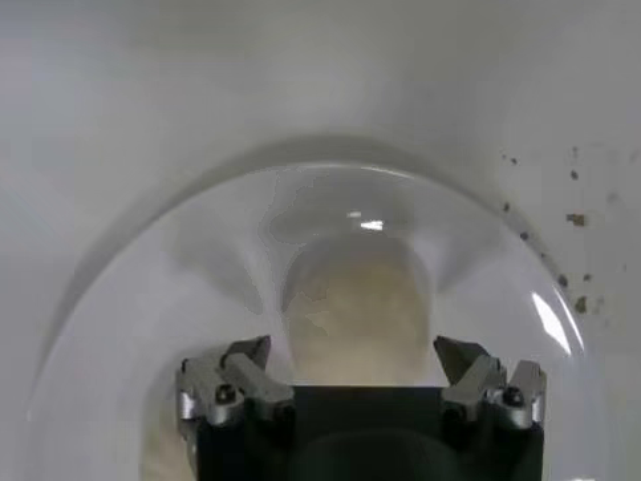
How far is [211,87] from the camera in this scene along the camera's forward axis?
0.841ft

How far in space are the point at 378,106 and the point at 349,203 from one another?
0.222 ft

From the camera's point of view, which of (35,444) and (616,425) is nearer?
(35,444)

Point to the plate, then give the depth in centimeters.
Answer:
(158, 270), 23.5 centimeters

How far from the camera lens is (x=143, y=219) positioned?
24.9 cm

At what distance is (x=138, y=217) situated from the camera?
0.816ft

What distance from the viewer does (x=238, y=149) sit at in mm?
256

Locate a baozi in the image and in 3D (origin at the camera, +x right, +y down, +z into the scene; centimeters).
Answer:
(353, 304), at (2.0, 3.8, 25.3)

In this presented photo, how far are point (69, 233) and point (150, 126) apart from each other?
74 millimetres

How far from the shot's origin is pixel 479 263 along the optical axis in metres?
0.252

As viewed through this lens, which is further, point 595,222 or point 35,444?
point 595,222

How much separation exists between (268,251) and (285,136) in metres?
0.070

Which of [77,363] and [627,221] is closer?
[77,363]

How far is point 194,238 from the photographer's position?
0.236 meters

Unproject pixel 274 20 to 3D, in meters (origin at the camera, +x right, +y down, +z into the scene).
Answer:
(-0.028, -0.132, 0.261)

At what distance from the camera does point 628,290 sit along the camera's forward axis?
27.8cm

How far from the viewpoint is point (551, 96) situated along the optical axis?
27.8cm

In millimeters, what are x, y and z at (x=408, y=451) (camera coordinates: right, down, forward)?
(26, 62, 127)

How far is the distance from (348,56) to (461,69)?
0.238ft
